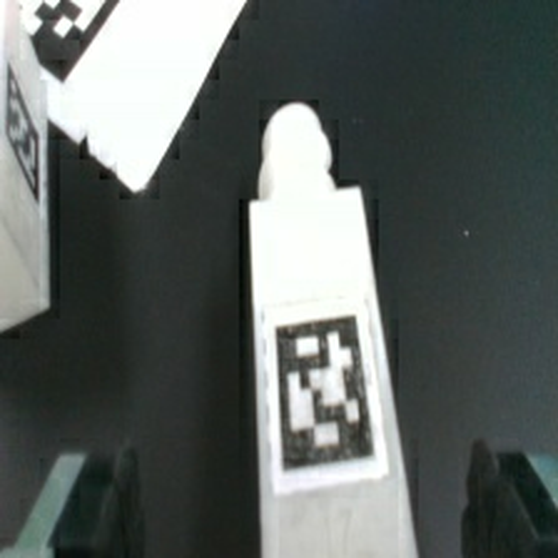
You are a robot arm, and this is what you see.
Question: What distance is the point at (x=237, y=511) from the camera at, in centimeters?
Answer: about 10.9 cm

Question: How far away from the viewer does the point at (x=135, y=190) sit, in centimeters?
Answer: about 14.5 cm

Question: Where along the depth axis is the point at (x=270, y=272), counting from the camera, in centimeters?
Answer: about 9.9 cm

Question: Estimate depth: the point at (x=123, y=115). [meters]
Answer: about 0.157 m

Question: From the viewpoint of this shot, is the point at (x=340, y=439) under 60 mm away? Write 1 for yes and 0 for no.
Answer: 0

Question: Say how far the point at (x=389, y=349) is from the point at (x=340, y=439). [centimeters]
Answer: about 4.6 cm

